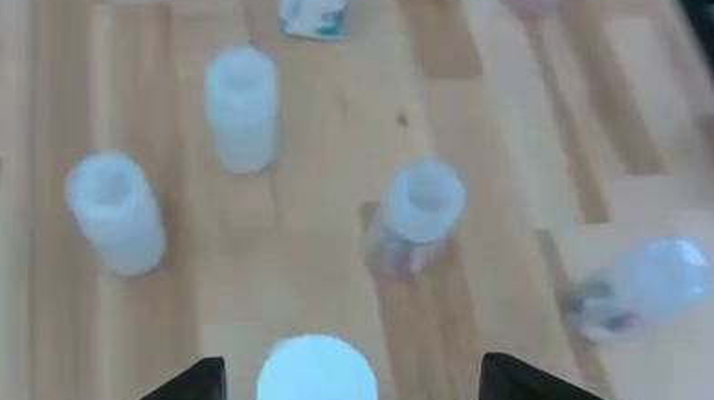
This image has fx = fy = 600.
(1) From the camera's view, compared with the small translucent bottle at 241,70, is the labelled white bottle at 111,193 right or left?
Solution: left
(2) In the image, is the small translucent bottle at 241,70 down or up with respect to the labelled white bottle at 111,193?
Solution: up
